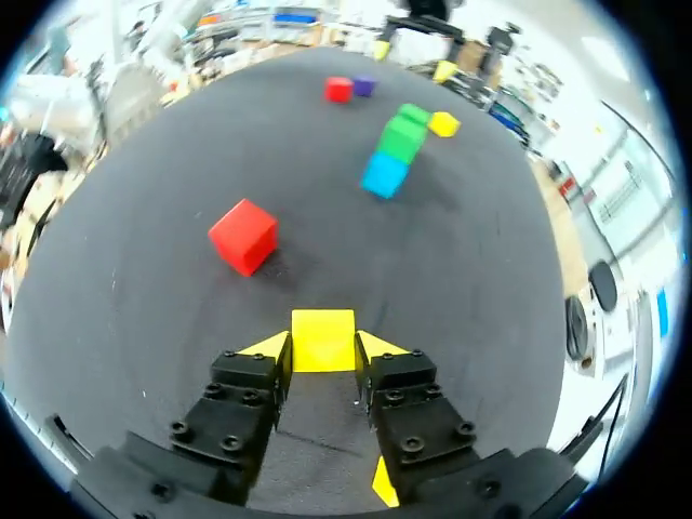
Query: When the wrist drifts right in the image from above the red cube located at (243, 237), is it going away from or toward the yellow cube located at (443, 124)?
Result: toward
Query: Starting at the yellow cube located at (443, 124) in the picture, which horizontal direction leads away from the red cube located at (243, 237), right or left?
Result: right
Query: In top-left-origin pixel coordinates, is the y of the yellow cube located at (443, 124) minus the y of the red cube located at (243, 237) positive or negative?
Result: negative
Query: If this photo were rotated 180 degrees, which would then sit nearer the top edge, the purple cube located at (363, 85) or the blue cube located at (385, 172)?
Result: the blue cube
